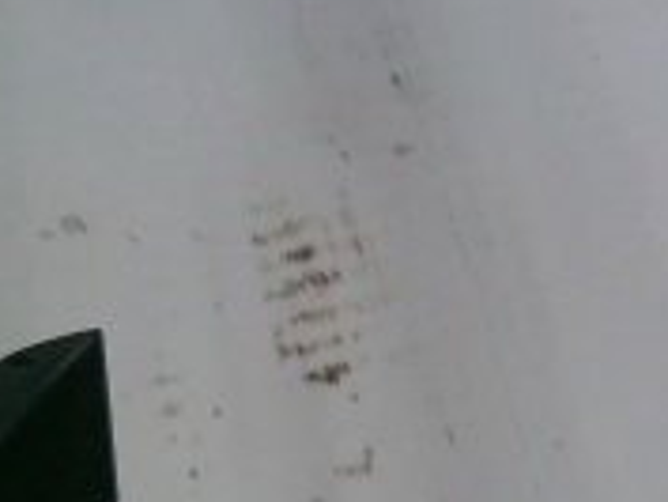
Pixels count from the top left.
depth from camera for the surface at column 179, row 145 31.0 cm
Which object has the greater depth, the surface at column 201, row 35 or the surface at column 315, row 349? The surface at column 201, row 35
I'd like the distance from the camera to the surface at column 390, row 137. 32.5 cm
